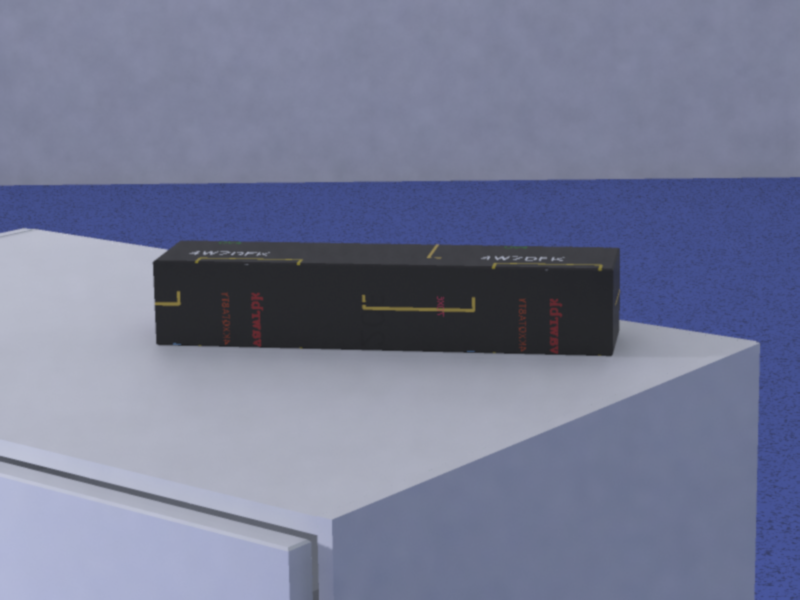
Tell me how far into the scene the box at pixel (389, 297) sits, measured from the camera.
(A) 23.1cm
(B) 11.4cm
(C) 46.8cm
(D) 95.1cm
D
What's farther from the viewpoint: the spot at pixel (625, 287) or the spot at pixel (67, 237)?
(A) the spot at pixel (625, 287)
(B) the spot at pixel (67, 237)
A
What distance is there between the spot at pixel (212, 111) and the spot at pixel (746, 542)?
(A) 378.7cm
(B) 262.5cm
A
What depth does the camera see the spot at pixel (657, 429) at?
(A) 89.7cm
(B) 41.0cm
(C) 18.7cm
A
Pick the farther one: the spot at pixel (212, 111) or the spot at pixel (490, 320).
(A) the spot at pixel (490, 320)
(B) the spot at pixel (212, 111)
B
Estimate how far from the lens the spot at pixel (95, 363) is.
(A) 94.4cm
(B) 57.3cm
A
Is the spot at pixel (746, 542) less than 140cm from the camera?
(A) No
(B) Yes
B
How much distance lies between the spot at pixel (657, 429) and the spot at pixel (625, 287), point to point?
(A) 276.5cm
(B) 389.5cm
A
